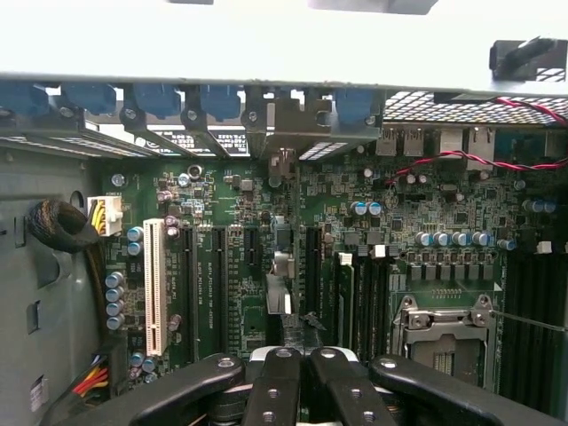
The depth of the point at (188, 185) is 23 cm.
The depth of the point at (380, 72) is 8 cm.
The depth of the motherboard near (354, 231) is 24 cm.
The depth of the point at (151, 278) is 22 cm.
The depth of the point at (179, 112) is 11 cm.
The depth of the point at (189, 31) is 8 cm.
